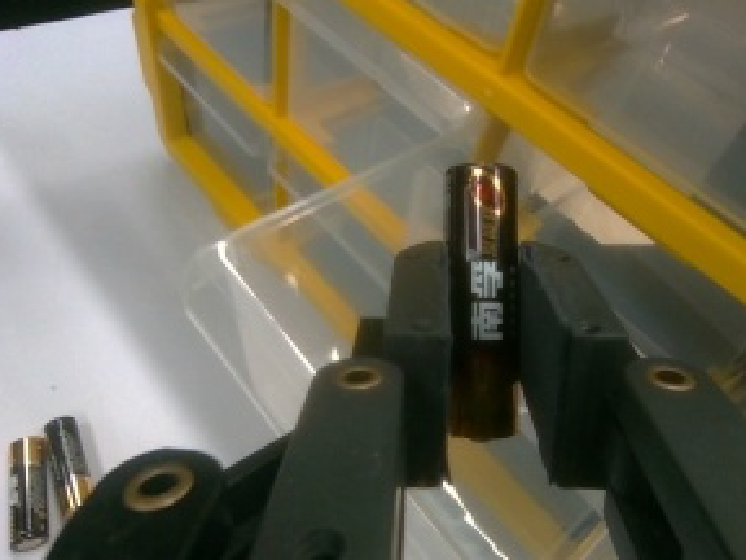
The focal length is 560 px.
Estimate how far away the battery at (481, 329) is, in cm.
10.2
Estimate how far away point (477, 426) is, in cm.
9.9
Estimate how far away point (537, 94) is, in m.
0.172
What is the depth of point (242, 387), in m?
0.315
